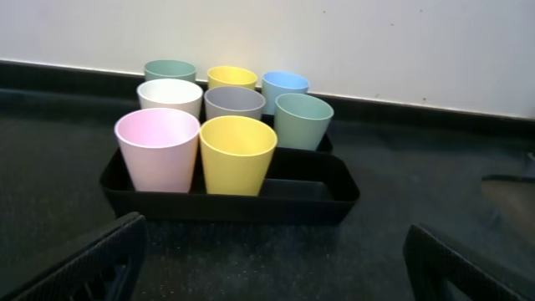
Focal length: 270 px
- Which half of the picture would contain the pink cup @ (x=156, y=132), left or right, after a flip that keeps the left and right edges where they are?
- Left
- If a scanner swept across the photo starting from its right edge, which would it reach first, the pink cup @ (x=156, y=132) or the yellow cup @ (x=238, y=139)?
- The yellow cup
